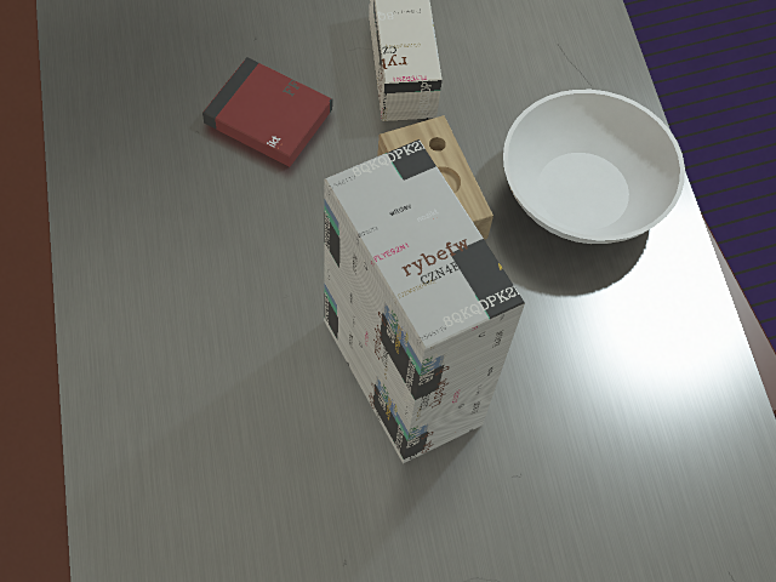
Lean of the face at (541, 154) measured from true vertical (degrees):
50
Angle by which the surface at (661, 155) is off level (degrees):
63
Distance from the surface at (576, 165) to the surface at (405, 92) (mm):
124
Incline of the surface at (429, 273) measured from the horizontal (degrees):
0
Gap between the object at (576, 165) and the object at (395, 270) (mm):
84
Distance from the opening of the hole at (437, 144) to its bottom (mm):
11
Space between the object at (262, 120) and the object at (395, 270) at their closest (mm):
113
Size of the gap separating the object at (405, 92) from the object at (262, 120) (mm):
33
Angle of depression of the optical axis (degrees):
63
